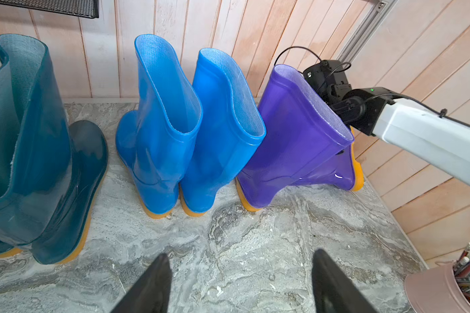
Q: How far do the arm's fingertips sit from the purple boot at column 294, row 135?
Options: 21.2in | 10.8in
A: 10.8in
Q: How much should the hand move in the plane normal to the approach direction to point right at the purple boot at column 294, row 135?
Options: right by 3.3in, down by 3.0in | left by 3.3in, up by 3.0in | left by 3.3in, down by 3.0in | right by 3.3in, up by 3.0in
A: right by 3.3in, down by 3.0in
